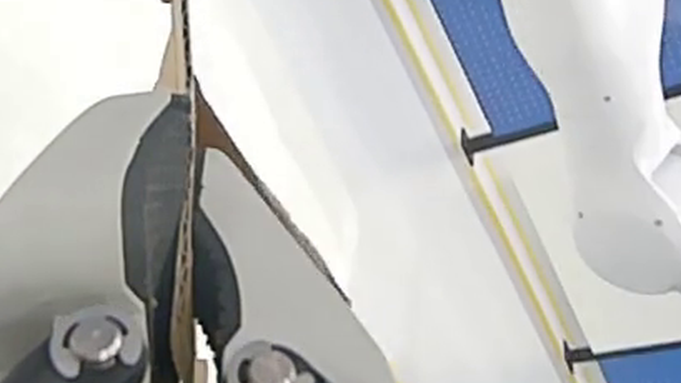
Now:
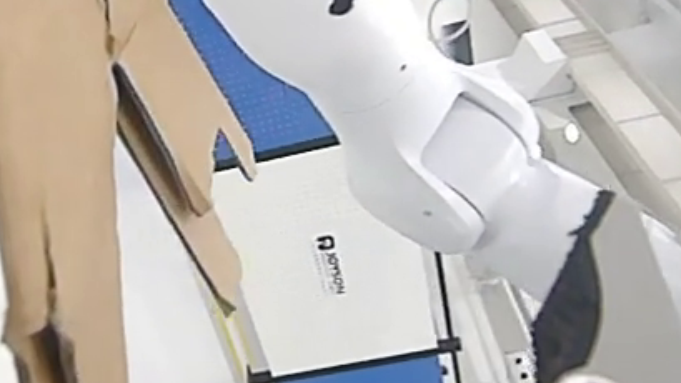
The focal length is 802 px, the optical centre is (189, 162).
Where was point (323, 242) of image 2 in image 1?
hidden
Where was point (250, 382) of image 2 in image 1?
[567, 358]
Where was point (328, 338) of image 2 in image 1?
[663, 305]
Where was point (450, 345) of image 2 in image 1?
out of view
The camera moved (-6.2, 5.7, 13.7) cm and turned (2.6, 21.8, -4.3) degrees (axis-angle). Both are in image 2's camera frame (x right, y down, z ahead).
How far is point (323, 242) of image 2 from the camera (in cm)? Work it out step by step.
Match in image 1: hidden, so can't triangulate
Depth by eye ≈ 366.7 cm
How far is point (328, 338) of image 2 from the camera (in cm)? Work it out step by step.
Match in image 1: (663, 305)
Lens distortion: too large to triangulate
Depth by eye ≈ 381.0 cm
